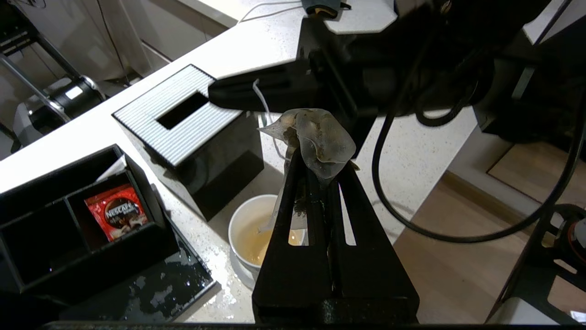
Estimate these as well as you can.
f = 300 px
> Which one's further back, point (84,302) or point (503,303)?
point (503,303)
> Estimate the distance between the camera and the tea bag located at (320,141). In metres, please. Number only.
0.111
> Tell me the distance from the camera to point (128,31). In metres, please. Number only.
1.297
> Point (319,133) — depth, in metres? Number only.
0.112
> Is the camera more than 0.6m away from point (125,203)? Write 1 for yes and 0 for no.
0
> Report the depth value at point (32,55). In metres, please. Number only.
1.245
